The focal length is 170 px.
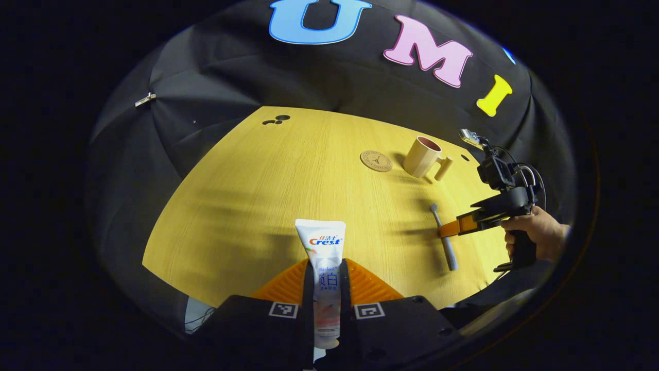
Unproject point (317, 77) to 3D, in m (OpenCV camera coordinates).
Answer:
(-0.043, -0.461, 0.467)

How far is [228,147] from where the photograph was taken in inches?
14.90

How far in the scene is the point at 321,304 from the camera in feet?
0.301

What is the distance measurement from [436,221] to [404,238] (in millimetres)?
111

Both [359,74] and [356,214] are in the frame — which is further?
[359,74]

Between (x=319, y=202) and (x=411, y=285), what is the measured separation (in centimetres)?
24.0

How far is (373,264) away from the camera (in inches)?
9.21

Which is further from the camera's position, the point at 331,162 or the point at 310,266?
the point at 331,162

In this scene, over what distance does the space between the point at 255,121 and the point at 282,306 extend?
60.1cm

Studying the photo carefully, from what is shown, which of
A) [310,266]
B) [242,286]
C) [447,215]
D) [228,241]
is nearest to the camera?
[310,266]

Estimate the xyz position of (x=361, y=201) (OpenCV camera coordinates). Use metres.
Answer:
(0.064, 0.026, 0.324)

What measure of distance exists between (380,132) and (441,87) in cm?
36.8

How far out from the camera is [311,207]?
0.966 feet

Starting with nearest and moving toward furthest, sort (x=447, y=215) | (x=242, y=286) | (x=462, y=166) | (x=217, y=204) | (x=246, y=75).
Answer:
(x=242, y=286), (x=217, y=204), (x=447, y=215), (x=246, y=75), (x=462, y=166)

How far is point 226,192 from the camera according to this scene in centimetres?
28.2

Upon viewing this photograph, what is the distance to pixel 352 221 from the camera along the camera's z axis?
0.287 metres

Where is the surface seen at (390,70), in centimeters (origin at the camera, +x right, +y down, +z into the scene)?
(21.7, -47.9, 40.5)

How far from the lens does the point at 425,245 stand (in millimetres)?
267

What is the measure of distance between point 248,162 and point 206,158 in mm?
134

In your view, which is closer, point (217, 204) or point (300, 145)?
point (217, 204)

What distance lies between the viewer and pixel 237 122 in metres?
0.584

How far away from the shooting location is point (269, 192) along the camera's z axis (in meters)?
0.301

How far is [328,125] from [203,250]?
0.545 meters
